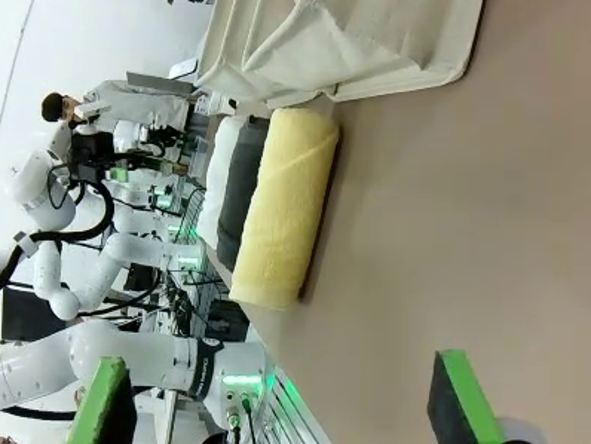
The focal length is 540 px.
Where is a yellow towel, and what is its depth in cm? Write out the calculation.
Location: (282, 219)
Edge pixels: (261, 305), (310, 112)
Apparent size = sqrt((310 - 261)**2 + (305 - 112)**2) = 199 px
Real size ~ 20.9 cm
Depth = focal length * real size / apparent size = 540 * 20.9 / 199 = 56.7 cm
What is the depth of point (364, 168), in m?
0.513
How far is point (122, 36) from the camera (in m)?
4.362
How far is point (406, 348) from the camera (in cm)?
38.1
